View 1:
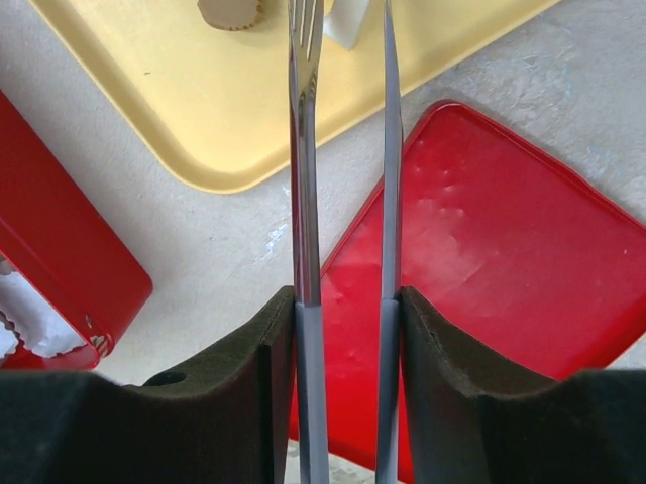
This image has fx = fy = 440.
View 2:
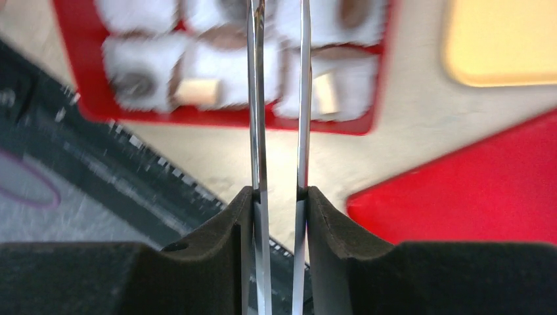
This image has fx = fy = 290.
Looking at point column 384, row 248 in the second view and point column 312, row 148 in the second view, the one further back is point column 312, row 148 in the second view.
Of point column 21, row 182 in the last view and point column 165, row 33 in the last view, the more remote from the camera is point column 21, row 182 in the last view.
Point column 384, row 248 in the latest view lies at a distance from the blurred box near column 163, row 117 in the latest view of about 9.6in.
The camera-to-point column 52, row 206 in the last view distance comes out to 14.3in.
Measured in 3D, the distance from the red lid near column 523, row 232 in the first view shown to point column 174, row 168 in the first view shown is 7.6in.
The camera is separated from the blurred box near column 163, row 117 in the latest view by 10.4in.
